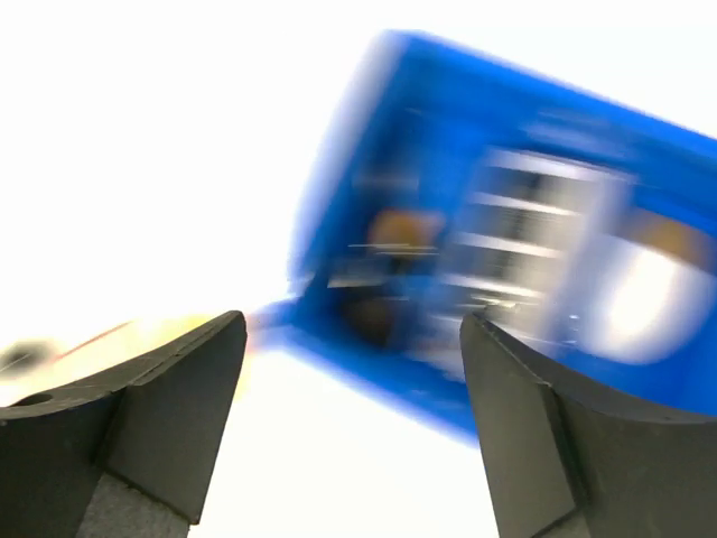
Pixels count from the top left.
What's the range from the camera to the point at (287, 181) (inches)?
13.3 in.
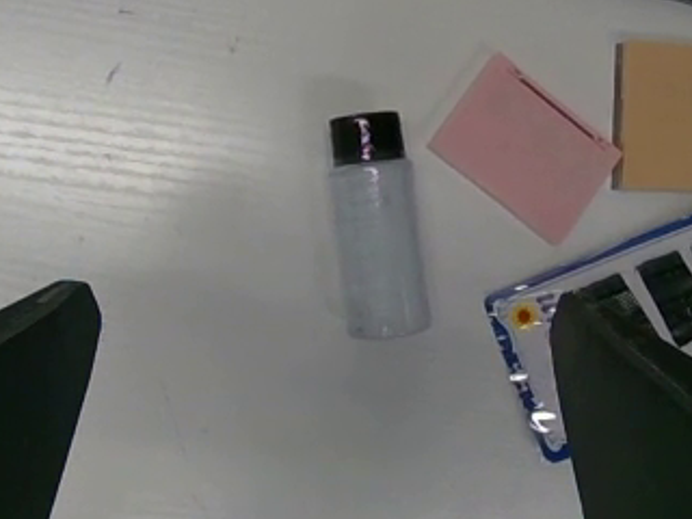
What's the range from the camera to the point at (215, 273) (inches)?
14.0 in.
